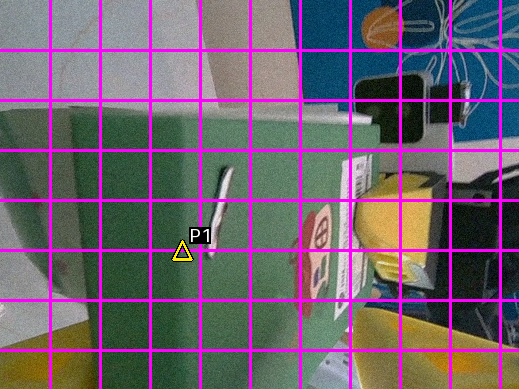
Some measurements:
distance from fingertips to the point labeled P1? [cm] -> The point labeled P1 sits 4.8 centimetres from the gripper's fingertips.
